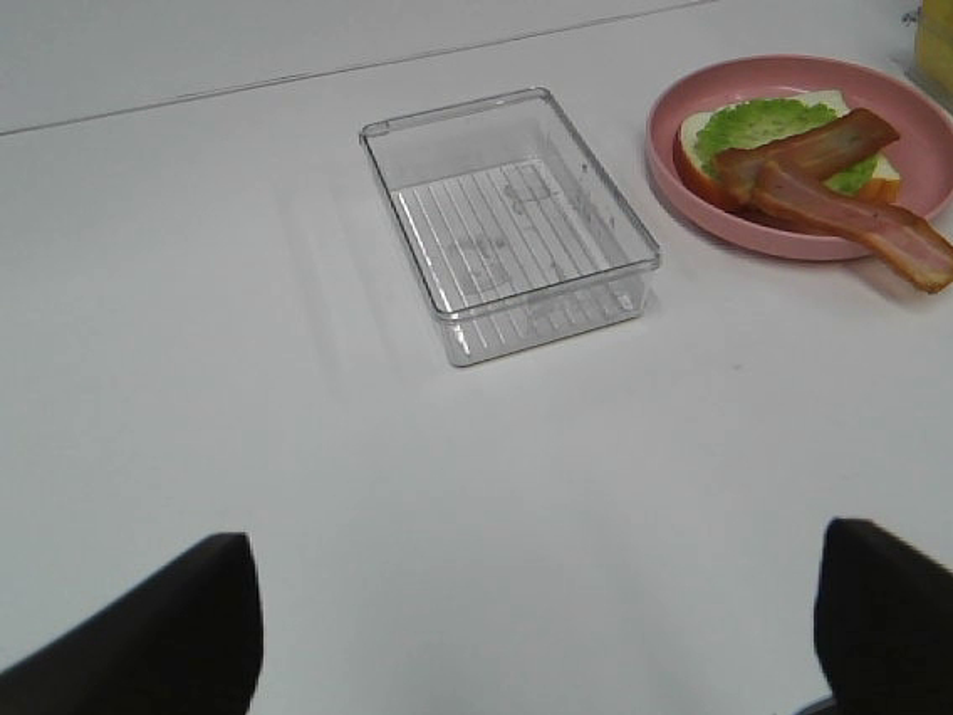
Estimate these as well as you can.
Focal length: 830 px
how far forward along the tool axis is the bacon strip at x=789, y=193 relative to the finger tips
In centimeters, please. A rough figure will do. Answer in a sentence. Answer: The along-axis distance from the fingertips to the bacon strip at x=789, y=193 works out to 41 centimeters.
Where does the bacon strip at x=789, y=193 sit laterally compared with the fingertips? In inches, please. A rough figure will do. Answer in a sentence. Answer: Measured sideways from the fingers, the position of the bacon strip at x=789, y=193 is 6 inches to the right.
